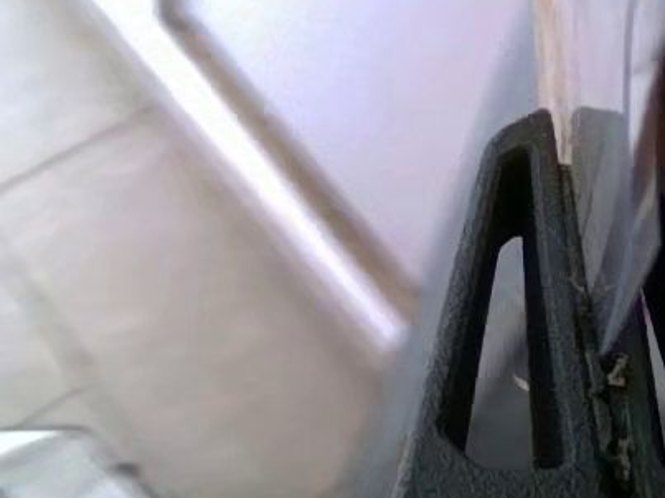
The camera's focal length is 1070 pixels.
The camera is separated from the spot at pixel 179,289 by 145 centimeters.
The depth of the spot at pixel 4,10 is 162 centimeters.
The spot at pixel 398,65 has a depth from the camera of 97 centimeters.
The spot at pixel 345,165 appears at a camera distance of 119 centimeters.
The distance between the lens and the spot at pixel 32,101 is 156 centimeters.
